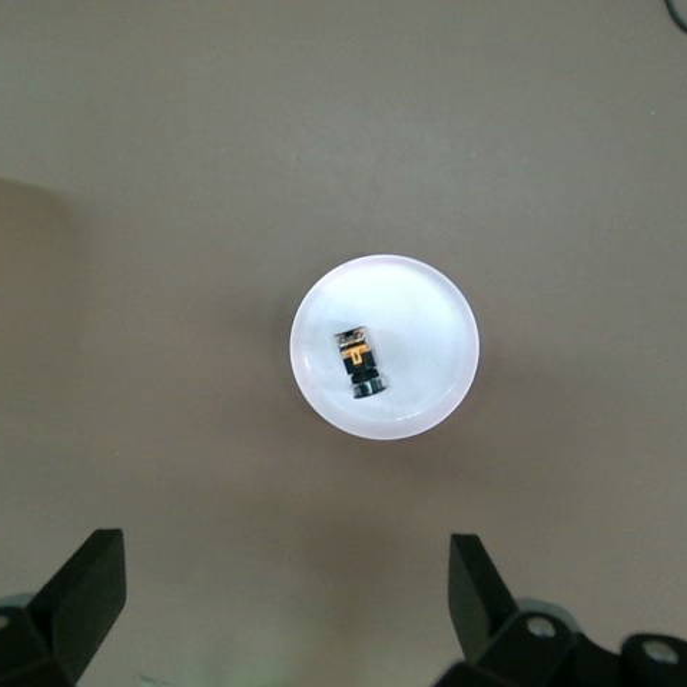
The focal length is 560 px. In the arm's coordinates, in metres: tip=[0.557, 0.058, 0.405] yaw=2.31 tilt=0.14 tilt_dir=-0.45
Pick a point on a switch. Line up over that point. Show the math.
Switch: pixel (361, 361)
Going straight down, the gripper lands at: (362, 341)
Offset right in the picture ≈ -0.001 m
Offset up in the picture ≈ -0.019 m
Picture right, in the arm's axes = (cos(yaw), sin(yaw)) = (cos(2.31), sin(2.31)) = (-0.674, 0.739)
Picture up, in the arm's axes = (-sin(yaw), cos(yaw)) = (-0.739, -0.674)
Move = offset right · picture right + offset up · picture up = -0.001 · (-0.674, 0.739) + (-0.019) · (-0.739, -0.674) = (0.015, 0.012) m
Goal = tip + move = (0.557, 0.058) + (0.015, 0.012) = (0.572, 0.070) m
Distance to move = √(0.015² + 0.012²) = 0.019 m
Already lined up (within 0.02 m)? 0.019 < 0.02, so yes
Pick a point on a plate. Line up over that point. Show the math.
Plate: pixel (432, 309)
Going straight down, the gripper lands at: (362, 341)
Offset right in the picture ≈ 0.067 m
Offset up in the picture ≈ 0.029 m
Picture right, in the arm's axes = (cos(yaw), sin(yaw)) = (cos(2.31), sin(2.31)) = (-0.674, 0.739)
Picture up, in the arm's axes = (-sin(yaw), cos(yaw)) = (-0.739, -0.674)
Move = offset right · picture right + offset up · picture up = 0.067 · (-0.674, 0.739) + 0.029 · (-0.739, -0.674) = (-0.067, 0.030) m
Goal = tip + move = (0.557, 0.058) + (-0.067, 0.030) = (0.490, 0.088) m
Distance to move = √((-0.067)² + 0.030²) = 0.073 m
Already lined up (within 0.02 m)? 0.073 ≥ 0.02, so no
